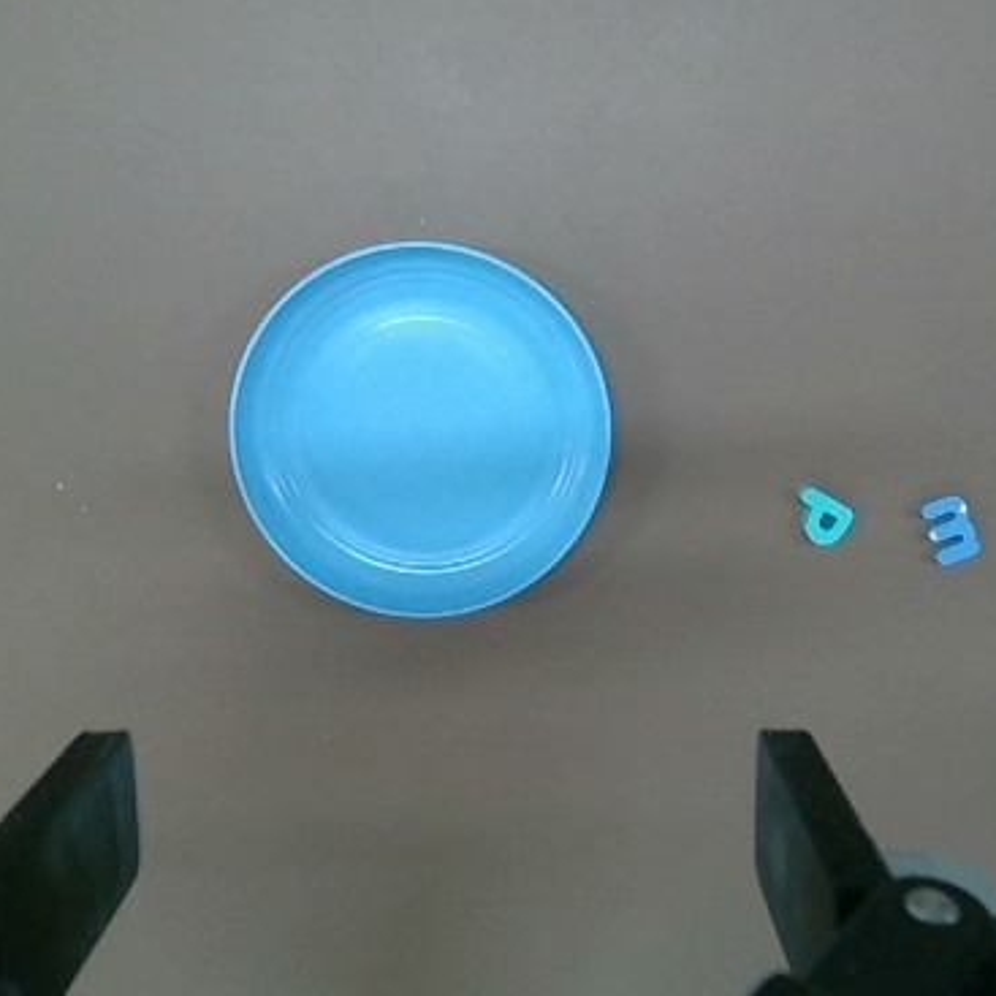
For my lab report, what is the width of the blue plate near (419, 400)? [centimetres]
19.6 centimetres
